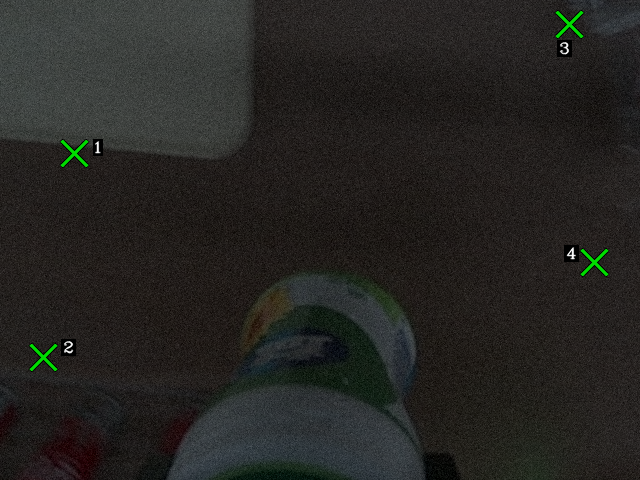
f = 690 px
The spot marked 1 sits 535 millimeters from the camera.
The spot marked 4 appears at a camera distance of 520 millimeters.
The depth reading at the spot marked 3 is 446 millimeters.
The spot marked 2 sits 631 millimeters from the camera.
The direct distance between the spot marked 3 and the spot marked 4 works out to 182 millimeters.
